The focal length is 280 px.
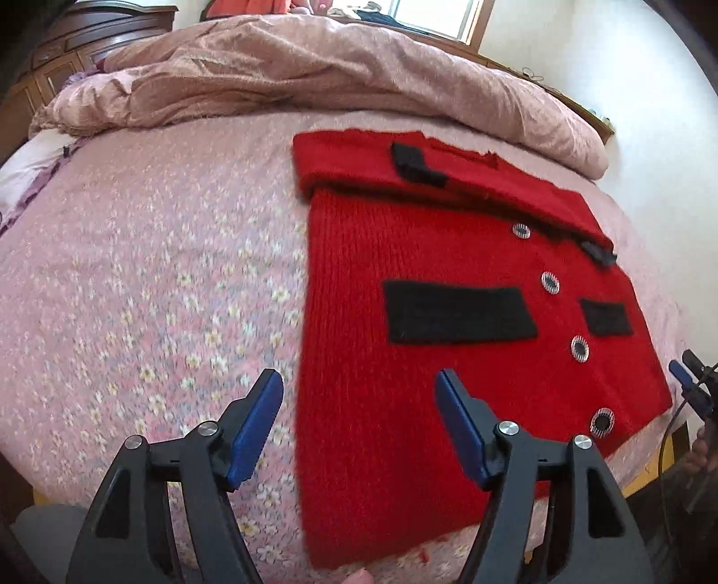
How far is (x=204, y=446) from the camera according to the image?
2.42 inches

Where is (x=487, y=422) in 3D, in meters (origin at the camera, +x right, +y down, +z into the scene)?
(0.042, 0.040, 0.077)

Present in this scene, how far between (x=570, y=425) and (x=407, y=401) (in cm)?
12.4

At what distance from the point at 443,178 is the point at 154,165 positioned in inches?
13.99

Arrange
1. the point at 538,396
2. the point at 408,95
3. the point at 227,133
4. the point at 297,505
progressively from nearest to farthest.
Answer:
the point at 297,505, the point at 538,396, the point at 227,133, the point at 408,95

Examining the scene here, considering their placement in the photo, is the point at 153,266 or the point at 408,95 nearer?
the point at 153,266

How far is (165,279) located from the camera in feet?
0.51

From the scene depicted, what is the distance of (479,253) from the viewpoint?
217mm

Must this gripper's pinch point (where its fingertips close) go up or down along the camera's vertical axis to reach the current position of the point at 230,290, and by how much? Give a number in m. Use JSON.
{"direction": "up", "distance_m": 0.042}

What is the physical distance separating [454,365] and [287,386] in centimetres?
9.6

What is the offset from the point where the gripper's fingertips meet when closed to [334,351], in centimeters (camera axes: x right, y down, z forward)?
(-1.3, -0.8, 1.6)

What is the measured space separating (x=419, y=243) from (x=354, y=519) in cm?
18.9

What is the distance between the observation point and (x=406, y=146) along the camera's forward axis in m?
0.29

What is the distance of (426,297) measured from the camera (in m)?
0.18

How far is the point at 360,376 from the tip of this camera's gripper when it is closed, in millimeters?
11

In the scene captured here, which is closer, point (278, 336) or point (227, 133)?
point (278, 336)

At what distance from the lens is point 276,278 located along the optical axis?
0.17 m

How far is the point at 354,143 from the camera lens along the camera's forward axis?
0.31 meters

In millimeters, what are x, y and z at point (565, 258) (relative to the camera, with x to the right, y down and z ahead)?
(239, -50, 251)

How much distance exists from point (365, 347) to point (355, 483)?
0.07 meters

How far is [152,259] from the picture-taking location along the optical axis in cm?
16.2

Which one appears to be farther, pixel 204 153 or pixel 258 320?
pixel 204 153

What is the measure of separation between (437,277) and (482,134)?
52.1cm

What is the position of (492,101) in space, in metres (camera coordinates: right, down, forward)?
(0.282, -0.426, 0.421)

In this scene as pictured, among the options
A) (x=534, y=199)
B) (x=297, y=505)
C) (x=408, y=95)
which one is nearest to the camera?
(x=297, y=505)

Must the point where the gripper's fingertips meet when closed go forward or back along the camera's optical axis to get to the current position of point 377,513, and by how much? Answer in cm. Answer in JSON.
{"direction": "back", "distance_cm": 3.0}

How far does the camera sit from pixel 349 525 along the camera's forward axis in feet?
0.31
